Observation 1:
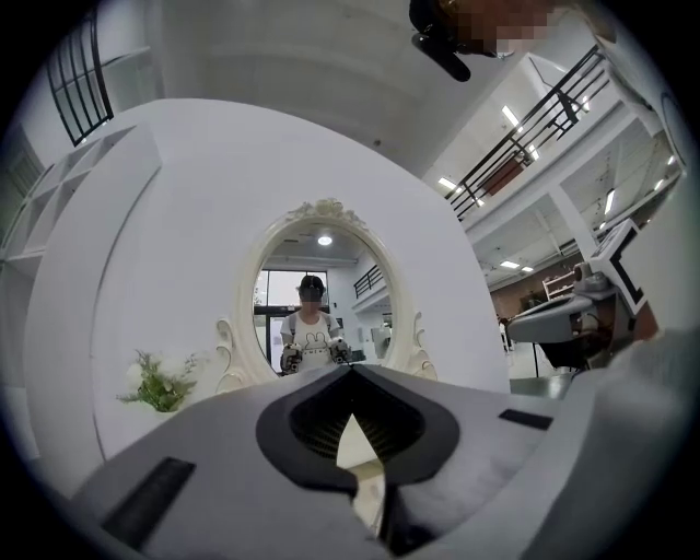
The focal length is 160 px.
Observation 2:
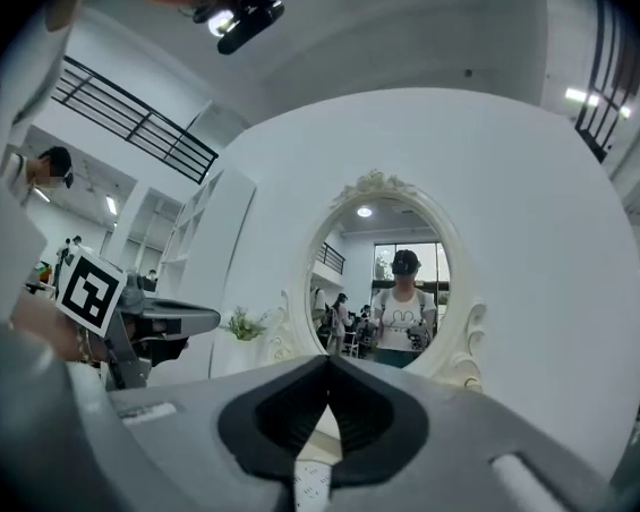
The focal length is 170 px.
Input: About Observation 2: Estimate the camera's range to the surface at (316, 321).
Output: about 56.9 centimeters
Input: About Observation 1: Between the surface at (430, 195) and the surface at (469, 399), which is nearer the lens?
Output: the surface at (469, 399)
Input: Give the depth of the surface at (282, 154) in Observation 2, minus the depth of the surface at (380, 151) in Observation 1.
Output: -288.8 centimeters
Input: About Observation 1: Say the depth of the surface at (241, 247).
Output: about 44.2 centimeters
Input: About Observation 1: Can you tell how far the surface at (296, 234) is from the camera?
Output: about 55.0 centimeters
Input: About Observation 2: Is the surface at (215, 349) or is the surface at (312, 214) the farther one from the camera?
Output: the surface at (215, 349)
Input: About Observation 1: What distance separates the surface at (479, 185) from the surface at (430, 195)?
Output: about 275.3 centimeters
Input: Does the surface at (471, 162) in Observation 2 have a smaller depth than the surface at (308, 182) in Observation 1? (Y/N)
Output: Y
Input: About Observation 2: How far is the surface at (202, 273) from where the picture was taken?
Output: about 87.4 centimeters
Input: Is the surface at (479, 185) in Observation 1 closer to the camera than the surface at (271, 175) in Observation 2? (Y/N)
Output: N
